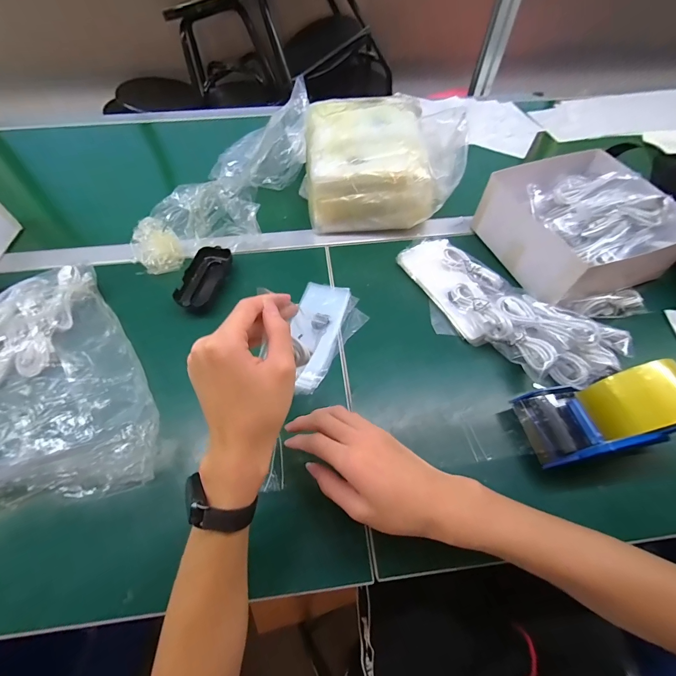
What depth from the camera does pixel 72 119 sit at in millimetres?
1732

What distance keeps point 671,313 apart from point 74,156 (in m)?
2.587

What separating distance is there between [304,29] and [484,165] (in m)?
1.114

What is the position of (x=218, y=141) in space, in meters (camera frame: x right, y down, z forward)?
(-0.605, -0.992, 1.690)

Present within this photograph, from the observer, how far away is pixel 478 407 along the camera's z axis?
40.0cm

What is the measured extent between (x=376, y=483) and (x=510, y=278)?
392mm

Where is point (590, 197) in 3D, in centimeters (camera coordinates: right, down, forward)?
(38.0, -21.1, 50.4)

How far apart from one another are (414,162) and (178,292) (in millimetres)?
373

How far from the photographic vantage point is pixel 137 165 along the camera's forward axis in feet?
6.687

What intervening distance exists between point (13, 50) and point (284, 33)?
51.35 inches

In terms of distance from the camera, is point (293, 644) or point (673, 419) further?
point (293, 644)

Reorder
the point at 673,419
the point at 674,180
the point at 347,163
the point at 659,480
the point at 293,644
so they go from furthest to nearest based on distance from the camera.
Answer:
the point at 293,644 > the point at 674,180 > the point at 347,163 > the point at 659,480 > the point at 673,419

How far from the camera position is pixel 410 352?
1.440 ft

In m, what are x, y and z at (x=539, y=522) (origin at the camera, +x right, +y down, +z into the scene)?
(0.167, 0.153, 0.277)

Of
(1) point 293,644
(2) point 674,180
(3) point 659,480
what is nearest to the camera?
(3) point 659,480

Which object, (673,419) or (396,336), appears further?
(396,336)

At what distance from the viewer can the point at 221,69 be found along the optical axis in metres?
1.267

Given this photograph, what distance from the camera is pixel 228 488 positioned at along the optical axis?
240mm

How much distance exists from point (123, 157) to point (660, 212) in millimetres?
2475

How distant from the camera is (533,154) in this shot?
692 millimetres

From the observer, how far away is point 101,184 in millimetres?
2025

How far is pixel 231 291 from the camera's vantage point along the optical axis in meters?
0.505
